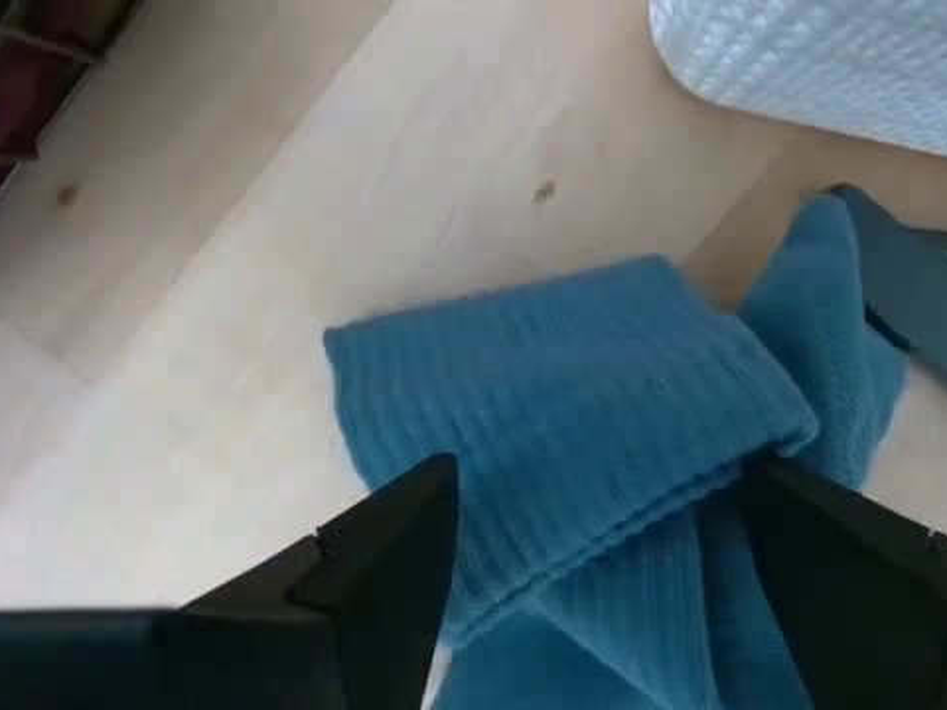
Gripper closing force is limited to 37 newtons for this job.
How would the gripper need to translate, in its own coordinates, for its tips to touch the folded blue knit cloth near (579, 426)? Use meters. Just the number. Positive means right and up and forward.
[-0.002, 0.005, 0.009]
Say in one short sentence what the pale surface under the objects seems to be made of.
It seems to be made of light-coloured wood or a wood-look material.
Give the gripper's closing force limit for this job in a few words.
37 newtons
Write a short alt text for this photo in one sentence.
Two dark gripper jaws hover around a crumpled piece of blue ribbed fabric on a pale surface.
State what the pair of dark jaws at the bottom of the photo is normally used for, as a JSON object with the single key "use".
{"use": "gripping and picking up objects"}
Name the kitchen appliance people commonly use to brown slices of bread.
A toaster
